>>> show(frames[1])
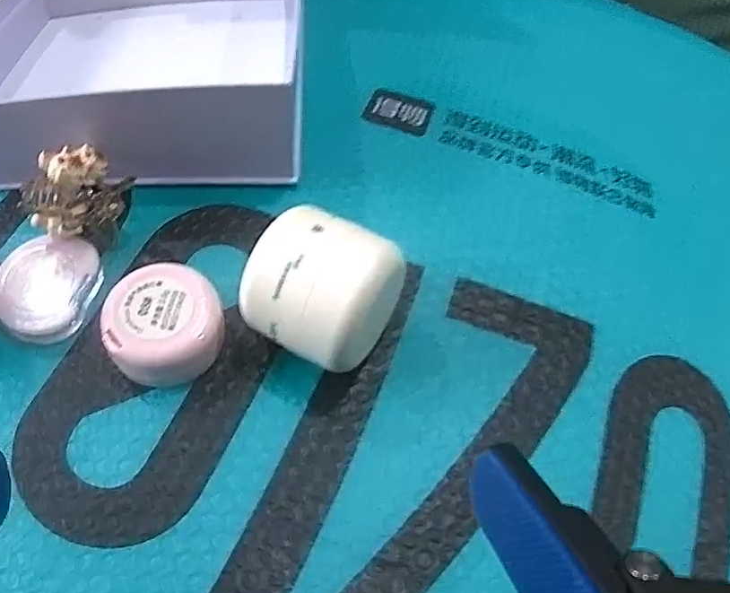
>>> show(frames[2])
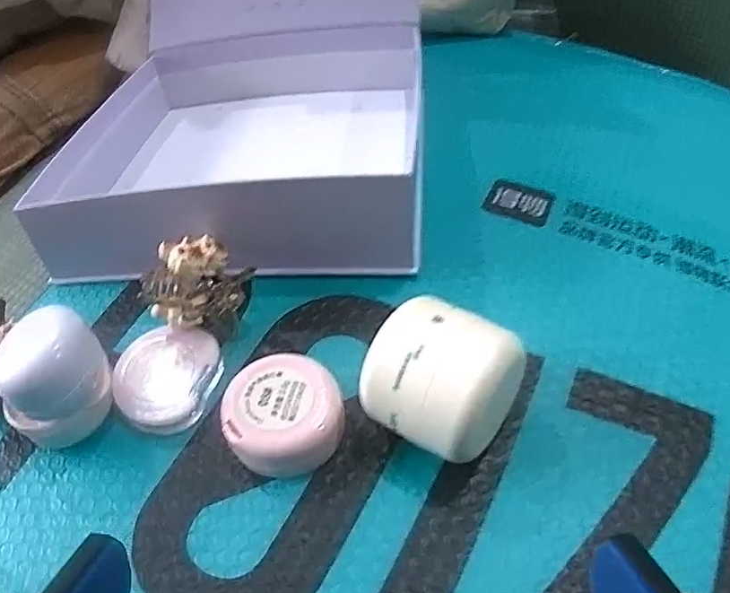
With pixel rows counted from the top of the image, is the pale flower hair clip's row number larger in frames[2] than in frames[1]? yes
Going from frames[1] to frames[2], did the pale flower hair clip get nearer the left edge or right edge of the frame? right edge
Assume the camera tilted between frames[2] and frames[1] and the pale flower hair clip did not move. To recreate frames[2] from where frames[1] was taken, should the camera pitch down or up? up
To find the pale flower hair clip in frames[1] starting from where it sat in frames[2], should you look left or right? left
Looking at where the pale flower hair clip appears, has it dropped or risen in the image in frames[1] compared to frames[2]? risen
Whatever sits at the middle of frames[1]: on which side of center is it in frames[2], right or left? right
